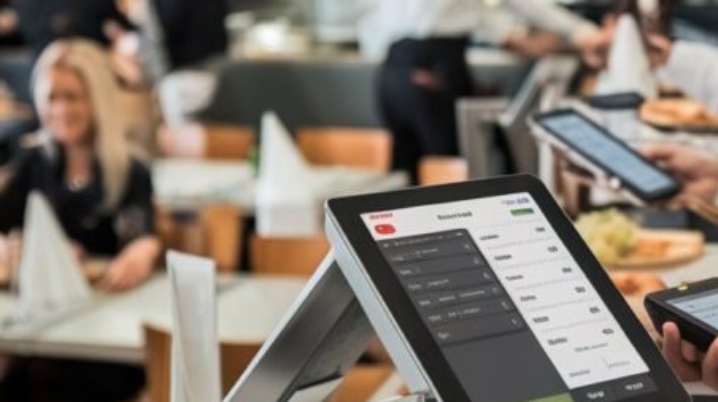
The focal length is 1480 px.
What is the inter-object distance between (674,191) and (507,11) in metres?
5.50

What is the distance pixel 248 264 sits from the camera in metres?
5.36

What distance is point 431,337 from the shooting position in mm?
1270

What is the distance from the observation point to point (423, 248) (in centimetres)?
134

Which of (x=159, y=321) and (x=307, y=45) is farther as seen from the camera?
(x=307, y=45)

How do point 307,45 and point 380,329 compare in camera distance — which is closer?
point 380,329

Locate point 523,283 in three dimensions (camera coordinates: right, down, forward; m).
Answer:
(0.15, 0.08, 1.36)

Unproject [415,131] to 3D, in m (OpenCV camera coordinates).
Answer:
(0.26, -0.32, 6.75)

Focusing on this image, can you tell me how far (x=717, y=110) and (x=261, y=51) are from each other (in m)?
4.93

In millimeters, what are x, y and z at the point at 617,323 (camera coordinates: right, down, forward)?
(239, 114, 1366)

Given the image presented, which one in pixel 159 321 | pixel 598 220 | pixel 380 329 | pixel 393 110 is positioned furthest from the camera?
pixel 393 110

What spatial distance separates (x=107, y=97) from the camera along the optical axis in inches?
174

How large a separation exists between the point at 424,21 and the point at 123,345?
3.50 meters

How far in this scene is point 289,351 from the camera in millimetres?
1446

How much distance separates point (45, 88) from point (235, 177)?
53.1 inches

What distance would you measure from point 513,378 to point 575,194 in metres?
1.92

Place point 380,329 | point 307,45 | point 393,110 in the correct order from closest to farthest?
point 380,329 → point 393,110 → point 307,45

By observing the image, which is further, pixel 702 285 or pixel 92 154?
pixel 92 154

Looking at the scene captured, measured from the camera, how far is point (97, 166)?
437 cm

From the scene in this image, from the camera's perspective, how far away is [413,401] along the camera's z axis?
155 cm

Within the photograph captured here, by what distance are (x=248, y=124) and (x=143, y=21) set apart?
0.78 metres

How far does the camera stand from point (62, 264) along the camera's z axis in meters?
3.82

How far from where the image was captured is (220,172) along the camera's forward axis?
18.9 feet
